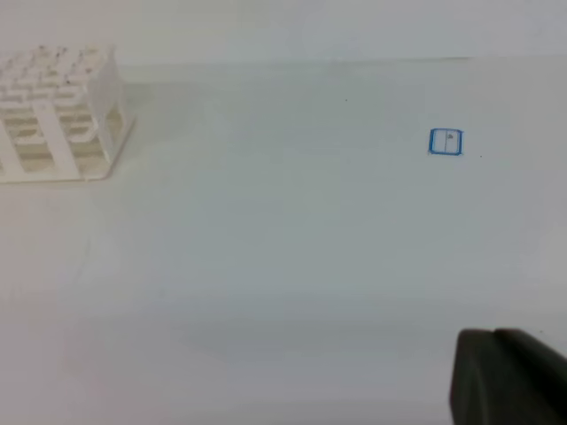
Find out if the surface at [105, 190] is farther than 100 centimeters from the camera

no

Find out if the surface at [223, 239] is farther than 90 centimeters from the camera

no

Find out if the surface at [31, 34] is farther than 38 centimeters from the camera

yes

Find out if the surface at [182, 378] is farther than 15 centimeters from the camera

yes

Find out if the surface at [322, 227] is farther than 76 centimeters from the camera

no

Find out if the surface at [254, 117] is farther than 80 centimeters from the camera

no

